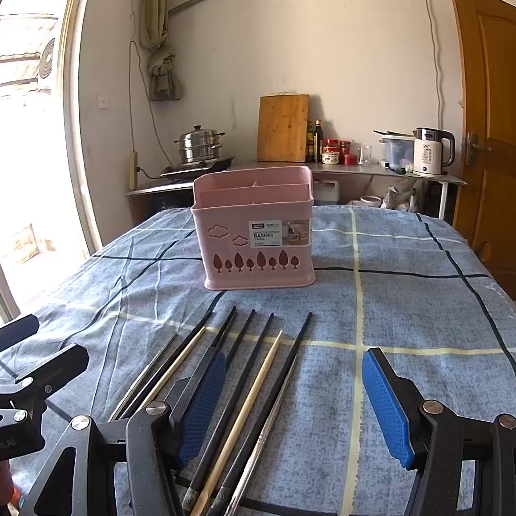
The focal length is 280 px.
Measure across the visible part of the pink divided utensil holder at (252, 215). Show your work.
Actual size ~ 13.4 cm
Edges: (196, 231), (309, 225)
Size in the image = sqrt((309 - 196)**2 + (231 - 225)**2) = 113 px
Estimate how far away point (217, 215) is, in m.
0.30
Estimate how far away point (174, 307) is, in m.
0.31
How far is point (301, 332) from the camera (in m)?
0.27
